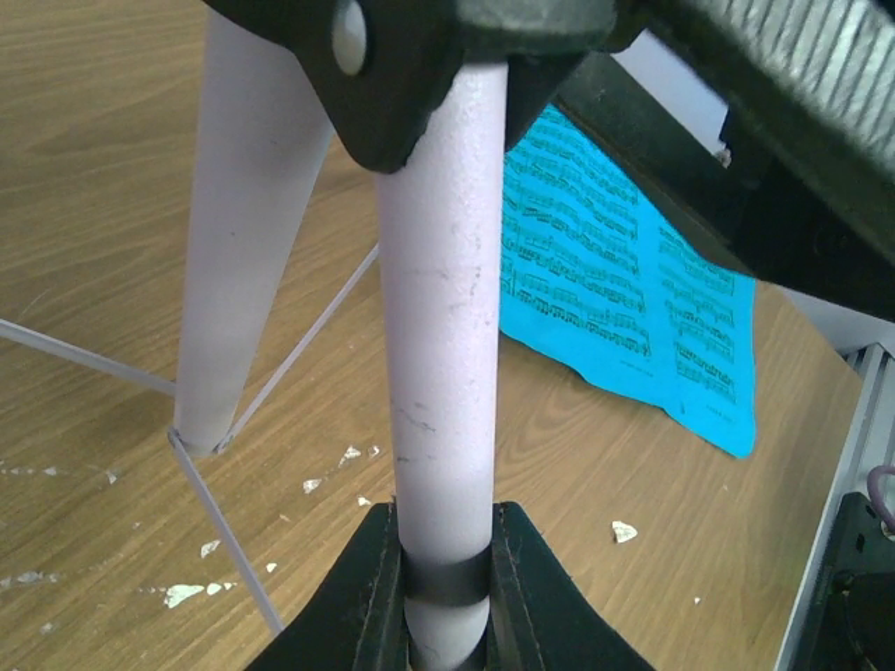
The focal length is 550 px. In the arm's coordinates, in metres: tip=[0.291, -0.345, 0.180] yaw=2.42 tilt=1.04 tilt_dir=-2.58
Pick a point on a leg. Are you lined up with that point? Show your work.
Leg: pixel (439, 206)
Spot straight below the gripper: (449, 537)
Offset right in the image ≈ -0.026 m
Offset up in the image ≈ 0.021 m
Image right, in the arm's axes = (cos(yaw), sin(yaw)) = (cos(2.42), sin(2.42)) = (-0.751, 0.661)
Image up, in the arm's axes = (-sin(yaw), cos(yaw)) = (-0.661, -0.751)
Move = offset right × image right + offset up × image up = -0.026 × (-0.751, 0.661) + 0.021 × (-0.661, -0.751) = (0.006, -0.033) m
Goal = tip + move = (0.291, -0.345) + (0.006, -0.033) = (0.297, -0.378) m
Length of the move = √(0.006² + (-0.033)²) = 0.034 m
Lined up (within 0.02 m)? 0.034 ≥ 0.02, so no
